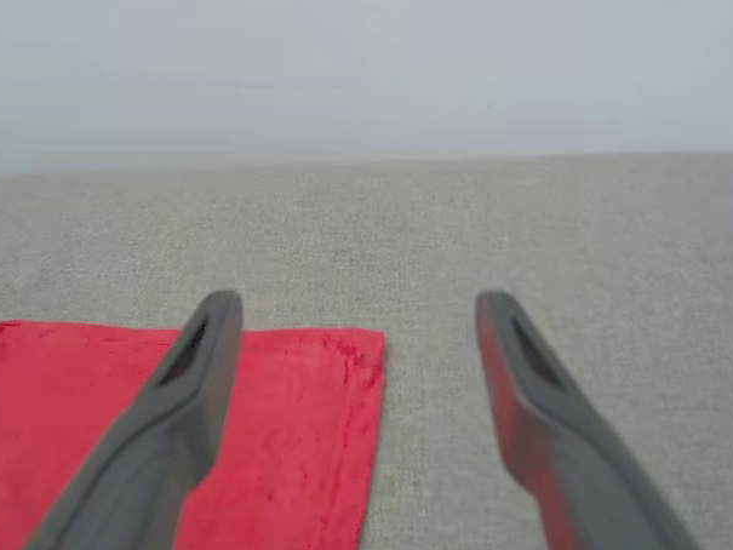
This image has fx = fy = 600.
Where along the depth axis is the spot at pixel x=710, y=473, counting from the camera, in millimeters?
~240 mm
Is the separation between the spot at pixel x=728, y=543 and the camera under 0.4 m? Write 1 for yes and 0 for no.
1
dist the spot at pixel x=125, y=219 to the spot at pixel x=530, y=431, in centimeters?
~38.6 cm
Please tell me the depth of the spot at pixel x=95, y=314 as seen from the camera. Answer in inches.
~13.0 in
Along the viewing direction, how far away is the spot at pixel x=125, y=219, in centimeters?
~41.1 cm
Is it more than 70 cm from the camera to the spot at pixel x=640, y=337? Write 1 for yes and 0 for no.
0
